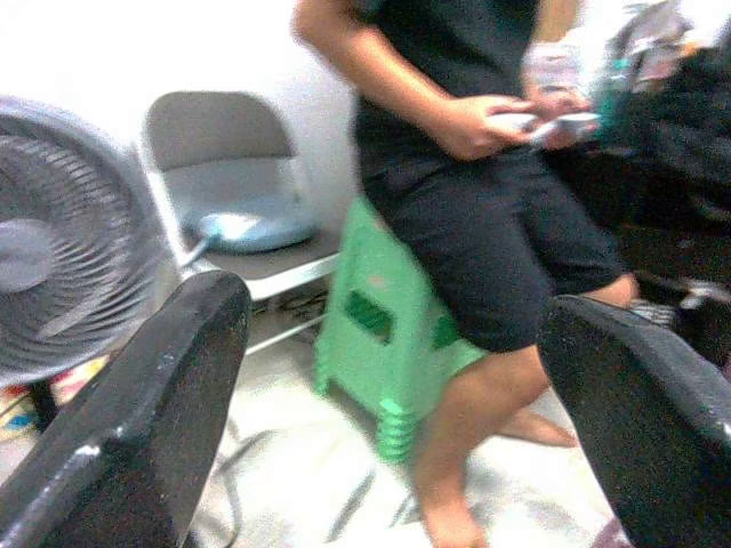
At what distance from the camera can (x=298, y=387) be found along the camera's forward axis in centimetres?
113.1

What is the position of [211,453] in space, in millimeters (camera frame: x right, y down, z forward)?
(-28, 32, 83)

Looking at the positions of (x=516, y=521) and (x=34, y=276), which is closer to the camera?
(x=34, y=276)

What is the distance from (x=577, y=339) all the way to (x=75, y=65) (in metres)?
1.12

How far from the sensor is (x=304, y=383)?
3.755ft

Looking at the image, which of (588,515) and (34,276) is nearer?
(34,276)

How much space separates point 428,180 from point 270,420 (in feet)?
2.12

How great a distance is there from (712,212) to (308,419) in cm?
95.7

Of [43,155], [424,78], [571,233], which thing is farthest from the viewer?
[571,233]

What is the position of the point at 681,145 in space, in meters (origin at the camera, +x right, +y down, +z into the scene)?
(0.647, -0.264, 0.941)

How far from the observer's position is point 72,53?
907 millimetres

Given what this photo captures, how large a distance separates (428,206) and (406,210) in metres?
0.04

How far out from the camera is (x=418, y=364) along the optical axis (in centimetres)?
91.6

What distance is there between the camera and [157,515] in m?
0.06

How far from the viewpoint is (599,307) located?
88 millimetres

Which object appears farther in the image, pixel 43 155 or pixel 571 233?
pixel 571 233

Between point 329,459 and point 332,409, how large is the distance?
136mm

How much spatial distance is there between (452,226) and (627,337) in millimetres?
652

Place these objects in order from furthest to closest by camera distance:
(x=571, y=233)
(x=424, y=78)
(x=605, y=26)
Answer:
(x=605, y=26)
(x=571, y=233)
(x=424, y=78)

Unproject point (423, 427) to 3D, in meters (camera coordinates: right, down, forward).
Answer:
(0.122, 0.335, 1.004)

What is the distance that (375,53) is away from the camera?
2.125ft

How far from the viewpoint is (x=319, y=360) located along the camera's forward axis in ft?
3.56

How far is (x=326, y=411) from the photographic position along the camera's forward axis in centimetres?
107.3
